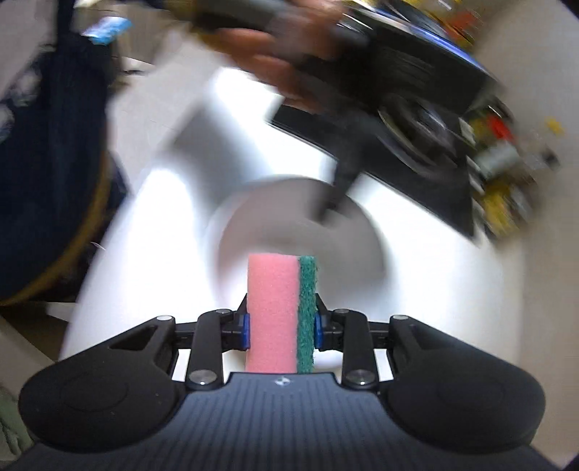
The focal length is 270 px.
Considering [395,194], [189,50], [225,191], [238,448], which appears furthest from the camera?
[189,50]

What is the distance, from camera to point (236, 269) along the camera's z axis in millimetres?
254

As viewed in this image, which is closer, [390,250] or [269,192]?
[269,192]

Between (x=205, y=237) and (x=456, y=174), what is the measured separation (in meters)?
0.456

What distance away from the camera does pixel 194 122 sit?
29.6cm

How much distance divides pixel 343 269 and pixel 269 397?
0.723 feet

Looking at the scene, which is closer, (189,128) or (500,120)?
(189,128)

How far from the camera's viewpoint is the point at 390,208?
0.346 metres

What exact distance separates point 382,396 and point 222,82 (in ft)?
1.268

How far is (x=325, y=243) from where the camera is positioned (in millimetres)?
267

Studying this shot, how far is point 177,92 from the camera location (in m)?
1.335

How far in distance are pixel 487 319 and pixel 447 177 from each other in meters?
0.262

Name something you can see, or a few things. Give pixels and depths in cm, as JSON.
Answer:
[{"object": "bowl", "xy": [274, 225], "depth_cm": 26.9}, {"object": "pink sponge", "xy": [271, 311], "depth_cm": 10.5}]

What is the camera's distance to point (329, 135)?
0.345 meters

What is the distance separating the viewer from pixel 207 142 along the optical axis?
29.3 cm

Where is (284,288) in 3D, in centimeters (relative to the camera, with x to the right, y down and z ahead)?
(0.1, 2.2, 10.7)

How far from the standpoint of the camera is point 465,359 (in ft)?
0.176

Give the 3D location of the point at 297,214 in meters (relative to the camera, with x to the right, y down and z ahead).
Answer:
(0.016, -0.018, 0.264)
